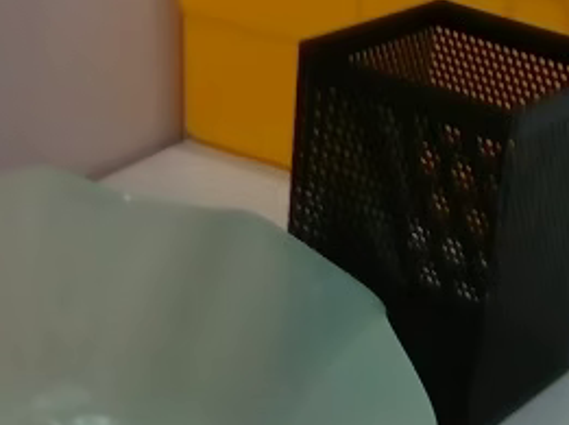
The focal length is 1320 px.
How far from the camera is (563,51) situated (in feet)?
1.308

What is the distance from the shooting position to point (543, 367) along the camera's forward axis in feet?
1.349

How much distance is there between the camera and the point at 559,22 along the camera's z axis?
1.530 ft

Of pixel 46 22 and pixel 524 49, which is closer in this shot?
pixel 524 49

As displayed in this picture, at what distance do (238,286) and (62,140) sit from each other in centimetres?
17.2

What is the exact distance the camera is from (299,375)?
361 mm

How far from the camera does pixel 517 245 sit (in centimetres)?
36.6

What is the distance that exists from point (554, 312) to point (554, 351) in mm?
18

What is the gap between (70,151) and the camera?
0.541 meters

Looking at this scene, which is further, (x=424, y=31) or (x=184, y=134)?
(x=184, y=134)

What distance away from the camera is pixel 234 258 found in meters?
0.392

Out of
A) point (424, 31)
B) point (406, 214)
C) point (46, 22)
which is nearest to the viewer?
point (406, 214)

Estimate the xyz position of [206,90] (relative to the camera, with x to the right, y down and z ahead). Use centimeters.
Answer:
(-3.3, -5.2, 57.7)

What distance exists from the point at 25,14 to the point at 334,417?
0.231m

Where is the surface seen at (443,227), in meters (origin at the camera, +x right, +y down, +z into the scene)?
(0.044, 0.004, 0.363)

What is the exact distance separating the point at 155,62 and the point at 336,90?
214mm

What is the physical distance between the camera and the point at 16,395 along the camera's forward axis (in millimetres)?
399

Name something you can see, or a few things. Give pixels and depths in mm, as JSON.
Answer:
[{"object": "fruit plate", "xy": [330, 351], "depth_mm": 354}]
